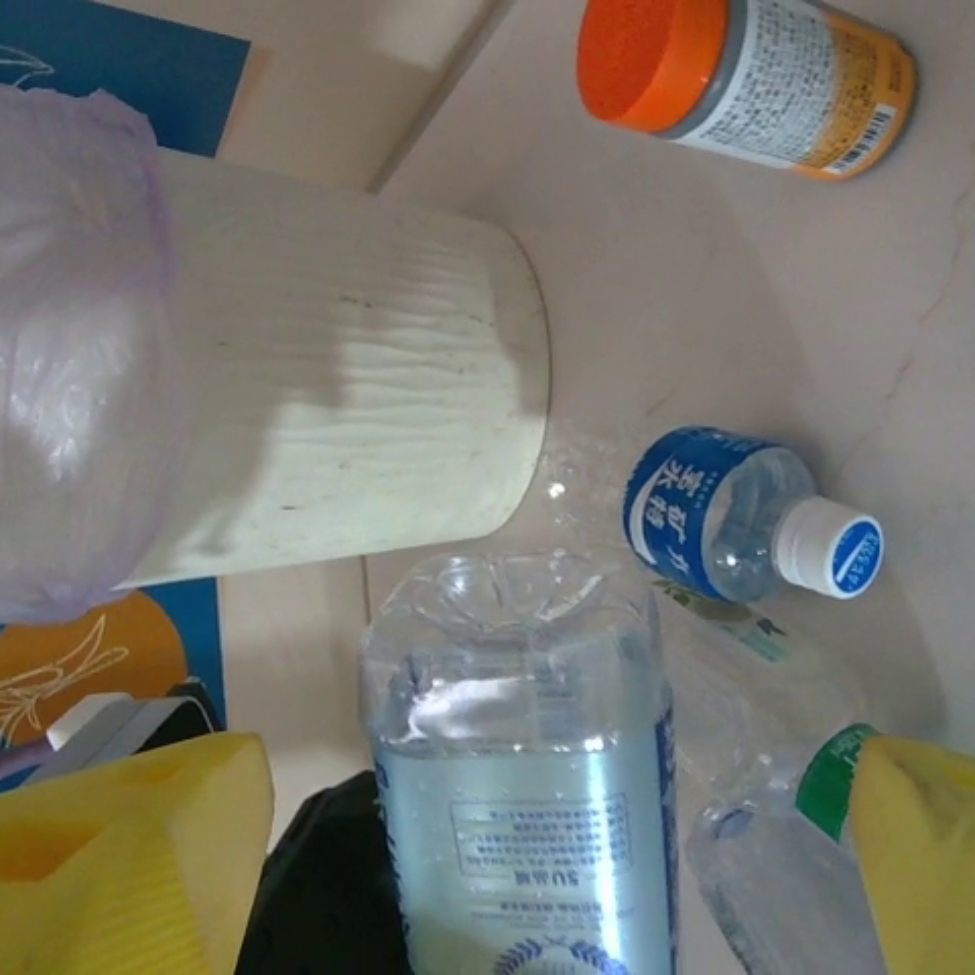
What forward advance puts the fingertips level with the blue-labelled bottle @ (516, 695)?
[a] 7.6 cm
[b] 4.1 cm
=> [b] 4.1 cm
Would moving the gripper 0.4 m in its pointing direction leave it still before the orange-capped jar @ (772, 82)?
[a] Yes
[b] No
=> [b] No
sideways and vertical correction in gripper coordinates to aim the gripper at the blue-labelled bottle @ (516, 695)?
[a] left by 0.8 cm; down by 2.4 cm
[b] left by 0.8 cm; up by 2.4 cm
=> [a] left by 0.8 cm; down by 2.4 cm
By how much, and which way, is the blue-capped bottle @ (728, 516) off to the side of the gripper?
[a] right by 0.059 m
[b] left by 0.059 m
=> [a] right by 0.059 m
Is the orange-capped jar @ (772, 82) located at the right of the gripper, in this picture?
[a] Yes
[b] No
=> [a] Yes
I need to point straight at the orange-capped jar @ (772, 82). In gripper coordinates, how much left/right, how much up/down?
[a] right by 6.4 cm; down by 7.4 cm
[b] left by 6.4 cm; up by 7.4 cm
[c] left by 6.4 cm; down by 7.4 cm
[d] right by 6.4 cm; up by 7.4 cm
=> [d] right by 6.4 cm; up by 7.4 cm
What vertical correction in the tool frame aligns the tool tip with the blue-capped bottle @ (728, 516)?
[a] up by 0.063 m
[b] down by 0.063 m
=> [b] down by 0.063 m
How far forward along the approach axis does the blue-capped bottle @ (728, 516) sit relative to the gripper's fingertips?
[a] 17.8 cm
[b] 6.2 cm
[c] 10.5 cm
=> [a] 17.8 cm
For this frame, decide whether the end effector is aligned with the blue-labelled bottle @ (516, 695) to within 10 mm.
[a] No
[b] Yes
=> [a] No
